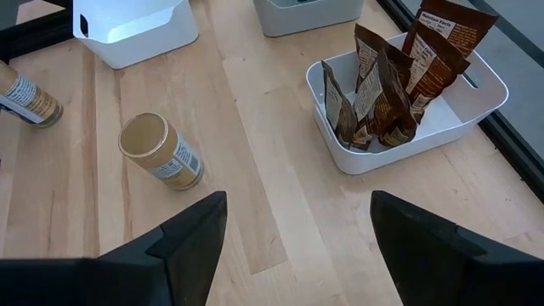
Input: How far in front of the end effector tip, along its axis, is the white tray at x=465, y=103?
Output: 25.4 cm
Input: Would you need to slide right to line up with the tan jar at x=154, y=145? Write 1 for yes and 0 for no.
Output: 0
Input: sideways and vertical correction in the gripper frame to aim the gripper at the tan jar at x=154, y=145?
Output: 14.1 cm left and 4.0 cm down
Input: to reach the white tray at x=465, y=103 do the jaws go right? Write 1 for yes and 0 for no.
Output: 1
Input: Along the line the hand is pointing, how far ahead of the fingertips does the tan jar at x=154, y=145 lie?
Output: 18.7 cm
